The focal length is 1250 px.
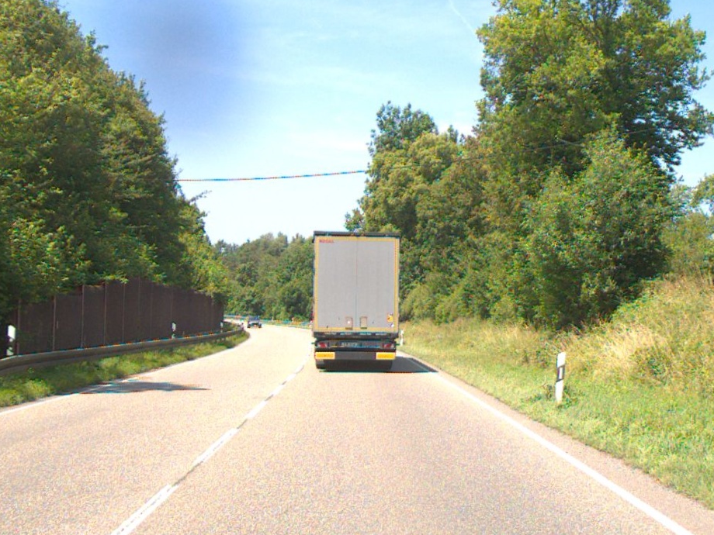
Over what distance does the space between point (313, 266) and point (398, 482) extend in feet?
79.9

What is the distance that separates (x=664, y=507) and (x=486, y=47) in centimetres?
3737

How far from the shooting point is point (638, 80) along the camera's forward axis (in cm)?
5038

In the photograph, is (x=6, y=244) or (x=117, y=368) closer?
(x=6, y=244)

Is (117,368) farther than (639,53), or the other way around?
(639,53)

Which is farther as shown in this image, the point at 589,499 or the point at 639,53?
the point at 639,53

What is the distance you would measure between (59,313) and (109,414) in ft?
57.0

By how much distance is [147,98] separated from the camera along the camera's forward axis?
71.7m

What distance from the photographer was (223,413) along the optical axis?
19895 mm

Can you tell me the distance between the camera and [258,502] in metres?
10.6

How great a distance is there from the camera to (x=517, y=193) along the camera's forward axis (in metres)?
47.8

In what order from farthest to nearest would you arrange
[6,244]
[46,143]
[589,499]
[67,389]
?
1. [46,143]
2. [6,244]
3. [67,389]
4. [589,499]

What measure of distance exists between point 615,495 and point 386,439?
213 inches

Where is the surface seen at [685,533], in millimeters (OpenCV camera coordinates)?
(2376, 1833, 8917)

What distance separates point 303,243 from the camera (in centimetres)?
3598

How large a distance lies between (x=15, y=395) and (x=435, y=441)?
9995 millimetres

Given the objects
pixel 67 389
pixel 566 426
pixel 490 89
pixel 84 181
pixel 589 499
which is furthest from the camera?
pixel 84 181

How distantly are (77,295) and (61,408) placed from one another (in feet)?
60.2

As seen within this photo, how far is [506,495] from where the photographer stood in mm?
10873

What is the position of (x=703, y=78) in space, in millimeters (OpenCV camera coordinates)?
(13437, -6984, 48362)

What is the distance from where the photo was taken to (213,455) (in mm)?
13900

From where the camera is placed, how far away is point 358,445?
49.3 ft

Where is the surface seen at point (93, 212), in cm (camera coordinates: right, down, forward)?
(-1073, -214, 5166)
